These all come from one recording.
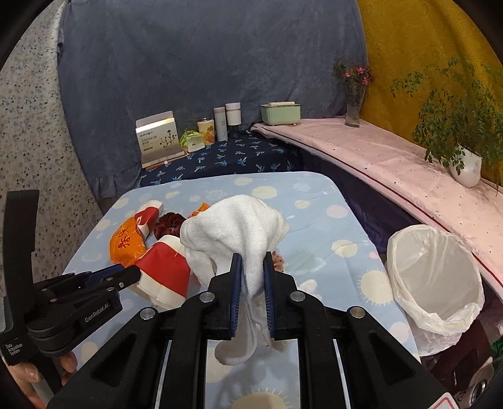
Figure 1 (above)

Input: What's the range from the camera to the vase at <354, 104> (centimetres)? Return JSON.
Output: {"answer_cm": 93.0}
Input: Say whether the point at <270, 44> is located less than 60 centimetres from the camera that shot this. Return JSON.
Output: {"answer": false}
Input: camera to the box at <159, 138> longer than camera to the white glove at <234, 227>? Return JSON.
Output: {"answer": true}
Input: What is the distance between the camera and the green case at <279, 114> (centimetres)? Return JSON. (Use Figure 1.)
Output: {"answer_cm": 89.7}
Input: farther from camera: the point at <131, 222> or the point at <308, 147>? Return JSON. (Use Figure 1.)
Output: {"answer": "point at <308, 147>"}
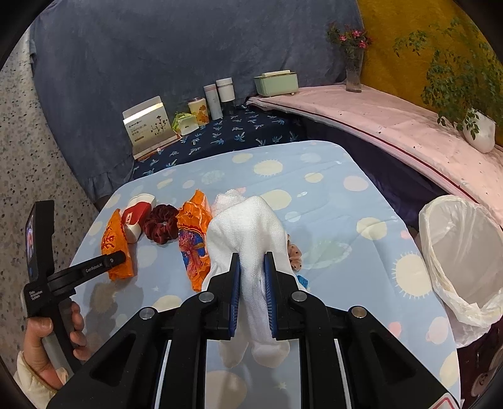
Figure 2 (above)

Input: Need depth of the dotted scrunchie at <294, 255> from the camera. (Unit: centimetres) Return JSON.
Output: {"answer_cm": 22.0}
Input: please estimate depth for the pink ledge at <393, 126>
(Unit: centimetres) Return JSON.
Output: {"answer_cm": 41.4}
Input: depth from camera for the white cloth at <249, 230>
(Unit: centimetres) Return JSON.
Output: {"answer_cm": 11.9}
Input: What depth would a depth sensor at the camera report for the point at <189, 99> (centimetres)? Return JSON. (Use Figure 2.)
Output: {"answer_cm": 82.0}
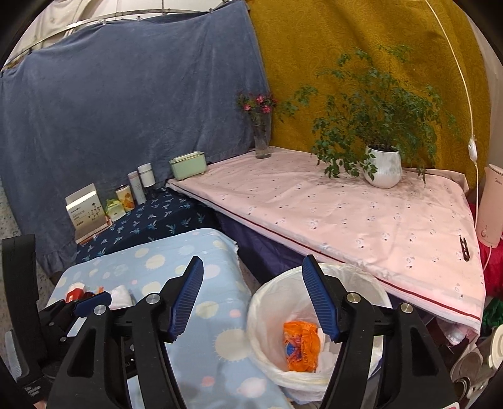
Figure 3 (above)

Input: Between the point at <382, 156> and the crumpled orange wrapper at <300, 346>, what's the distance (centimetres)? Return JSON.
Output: {"answer_cm": 61.9}
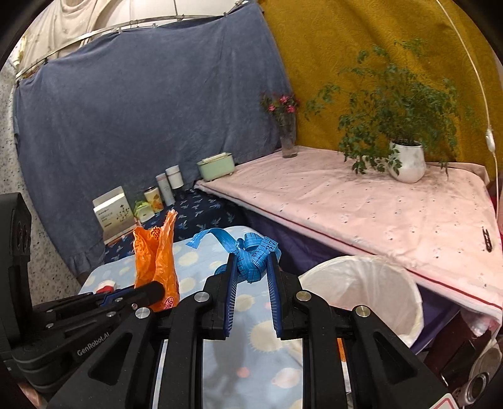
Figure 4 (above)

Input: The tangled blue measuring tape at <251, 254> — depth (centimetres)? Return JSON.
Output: {"answer_cm": 12.9}
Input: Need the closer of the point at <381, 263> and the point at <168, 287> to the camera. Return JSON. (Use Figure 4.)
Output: {"answer": "point at <168, 287>"}
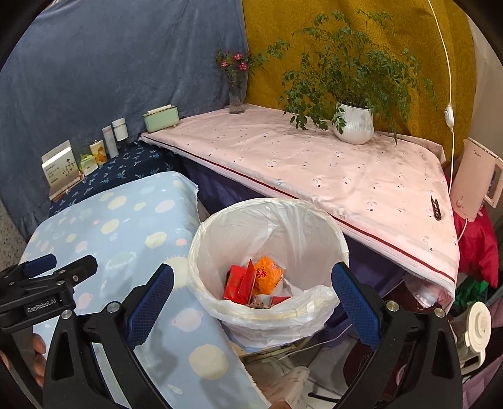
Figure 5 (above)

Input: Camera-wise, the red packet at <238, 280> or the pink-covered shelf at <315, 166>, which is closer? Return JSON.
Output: {"answer": "red packet"}
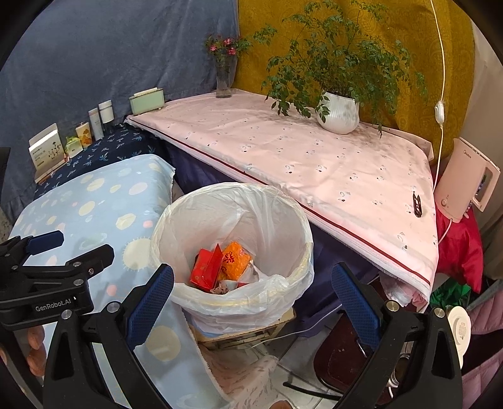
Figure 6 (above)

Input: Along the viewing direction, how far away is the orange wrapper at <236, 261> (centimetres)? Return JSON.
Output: {"answer_cm": 42.1}
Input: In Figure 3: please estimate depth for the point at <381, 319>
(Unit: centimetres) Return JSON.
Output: {"answer_cm": 6.2}
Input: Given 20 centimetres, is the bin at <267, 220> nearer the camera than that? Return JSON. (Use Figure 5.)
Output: {"answer": false}
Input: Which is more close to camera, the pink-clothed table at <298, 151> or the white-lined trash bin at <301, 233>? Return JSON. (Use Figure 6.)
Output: {"answer": "white-lined trash bin"}
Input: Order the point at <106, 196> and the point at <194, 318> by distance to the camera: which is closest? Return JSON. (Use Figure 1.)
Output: {"answer": "point at <194, 318>"}
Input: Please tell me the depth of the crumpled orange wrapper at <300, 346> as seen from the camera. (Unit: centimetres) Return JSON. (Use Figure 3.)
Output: {"answer_cm": 38.9}
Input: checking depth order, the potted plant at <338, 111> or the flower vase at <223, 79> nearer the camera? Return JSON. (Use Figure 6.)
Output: {"answer": "potted plant"}
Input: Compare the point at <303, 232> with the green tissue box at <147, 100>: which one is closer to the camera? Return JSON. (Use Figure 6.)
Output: {"answer": "point at <303, 232>"}
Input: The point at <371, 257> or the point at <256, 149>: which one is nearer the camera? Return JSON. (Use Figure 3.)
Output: {"answer": "point at <371, 257>"}
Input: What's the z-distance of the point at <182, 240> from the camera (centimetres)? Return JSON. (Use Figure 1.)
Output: {"answer_cm": 15.6}
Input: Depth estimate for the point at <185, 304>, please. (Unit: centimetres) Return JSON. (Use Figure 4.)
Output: {"answer_cm": 7.2}
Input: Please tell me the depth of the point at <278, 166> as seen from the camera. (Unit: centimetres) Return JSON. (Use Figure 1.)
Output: {"answer_cm": 85.9}
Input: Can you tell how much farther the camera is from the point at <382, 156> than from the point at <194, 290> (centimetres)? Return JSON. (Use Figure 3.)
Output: {"answer_cm": 42.6}
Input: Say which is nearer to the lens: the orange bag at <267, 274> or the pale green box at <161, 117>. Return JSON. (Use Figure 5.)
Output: {"answer": "orange bag"}
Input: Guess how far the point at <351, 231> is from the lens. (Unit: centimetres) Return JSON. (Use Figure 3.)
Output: {"answer_cm": 41.9}
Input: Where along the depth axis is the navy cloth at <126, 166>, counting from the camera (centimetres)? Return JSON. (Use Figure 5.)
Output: {"answer_cm": 73.7}
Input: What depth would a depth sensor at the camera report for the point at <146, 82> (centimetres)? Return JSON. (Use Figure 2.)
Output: {"answer_cm": 66.1}
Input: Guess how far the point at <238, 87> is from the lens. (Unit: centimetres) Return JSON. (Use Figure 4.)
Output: {"answer_cm": 105.2}
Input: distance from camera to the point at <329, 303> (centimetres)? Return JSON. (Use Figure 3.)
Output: {"answer_cm": 7.3}
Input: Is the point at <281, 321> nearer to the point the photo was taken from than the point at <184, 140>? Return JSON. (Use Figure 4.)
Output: {"answer": true}
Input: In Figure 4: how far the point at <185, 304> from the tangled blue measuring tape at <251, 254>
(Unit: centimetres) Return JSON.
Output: {"answer_cm": 6.4}
